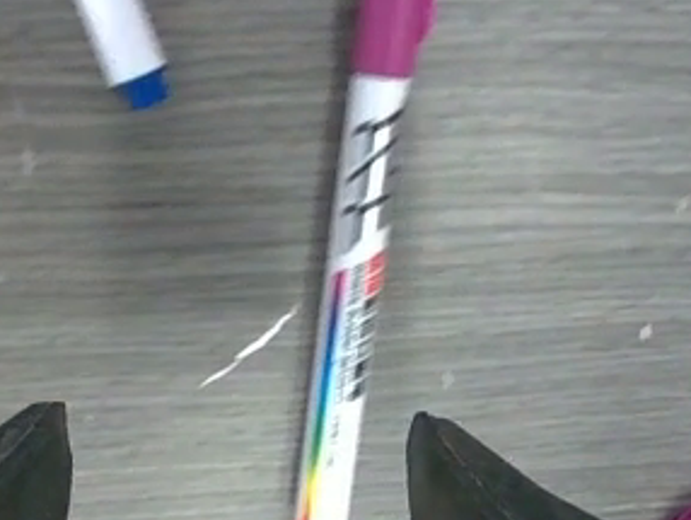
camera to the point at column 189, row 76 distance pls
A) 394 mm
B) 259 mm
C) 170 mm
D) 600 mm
C)
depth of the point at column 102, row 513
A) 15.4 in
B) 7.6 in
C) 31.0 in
B)
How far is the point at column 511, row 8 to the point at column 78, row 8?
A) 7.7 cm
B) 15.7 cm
A)
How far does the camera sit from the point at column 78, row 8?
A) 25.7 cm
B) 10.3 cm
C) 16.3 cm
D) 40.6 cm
C)
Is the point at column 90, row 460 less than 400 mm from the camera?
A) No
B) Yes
B)
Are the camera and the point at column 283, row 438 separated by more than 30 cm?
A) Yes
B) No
B)
